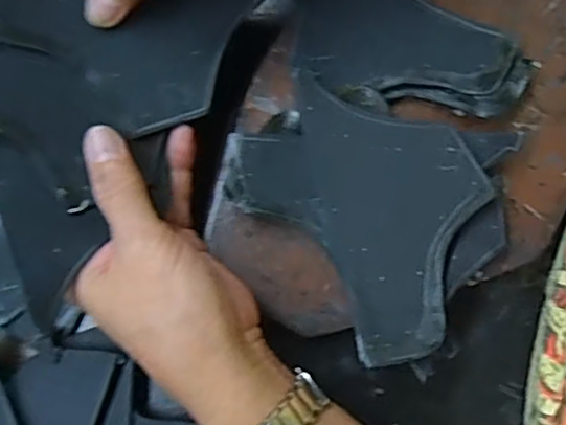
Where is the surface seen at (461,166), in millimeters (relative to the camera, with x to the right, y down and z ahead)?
(88, -22, 301)

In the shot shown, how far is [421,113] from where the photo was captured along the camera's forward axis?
12.98 inches

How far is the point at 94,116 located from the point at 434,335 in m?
0.185

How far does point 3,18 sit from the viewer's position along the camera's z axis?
0.882 ft

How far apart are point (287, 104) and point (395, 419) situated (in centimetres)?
17.5

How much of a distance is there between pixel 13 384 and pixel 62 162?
12.1 cm

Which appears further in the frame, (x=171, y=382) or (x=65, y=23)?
(x=65, y=23)

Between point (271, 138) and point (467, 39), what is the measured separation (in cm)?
11.6

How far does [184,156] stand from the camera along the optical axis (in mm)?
300

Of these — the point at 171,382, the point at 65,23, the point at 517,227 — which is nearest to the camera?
the point at 171,382

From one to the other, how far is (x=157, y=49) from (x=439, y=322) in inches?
7.30

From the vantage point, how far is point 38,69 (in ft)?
0.901

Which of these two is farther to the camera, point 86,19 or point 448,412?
point 448,412

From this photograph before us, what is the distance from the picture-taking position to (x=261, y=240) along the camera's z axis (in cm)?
31.9

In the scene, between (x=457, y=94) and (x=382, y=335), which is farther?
(x=457, y=94)

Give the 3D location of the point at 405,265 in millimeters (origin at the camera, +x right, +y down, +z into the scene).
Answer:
(59, 25, 297)

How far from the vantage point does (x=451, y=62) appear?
32.1 centimetres

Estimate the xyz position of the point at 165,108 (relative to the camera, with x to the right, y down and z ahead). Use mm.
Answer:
(-56, -49, 293)

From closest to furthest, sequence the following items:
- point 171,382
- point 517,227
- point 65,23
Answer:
1. point 171,382
2. point 65,23
3. point 517,227

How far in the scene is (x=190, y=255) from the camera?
0.257 meters

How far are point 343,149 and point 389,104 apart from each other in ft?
0.140

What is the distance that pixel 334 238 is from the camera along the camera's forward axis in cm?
30.2

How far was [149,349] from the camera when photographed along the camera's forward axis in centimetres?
24.9
